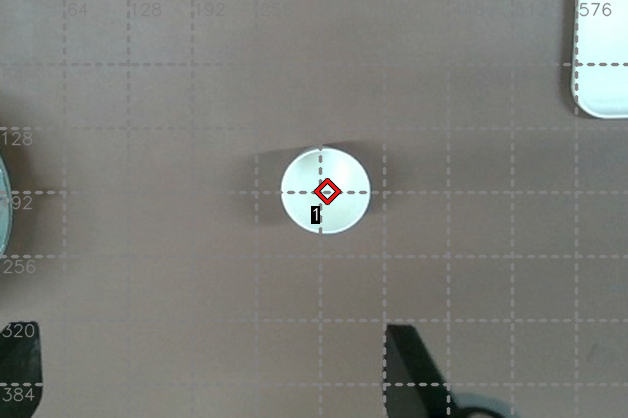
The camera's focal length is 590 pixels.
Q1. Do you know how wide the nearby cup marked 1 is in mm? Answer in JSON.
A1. {"value_mm": 85}

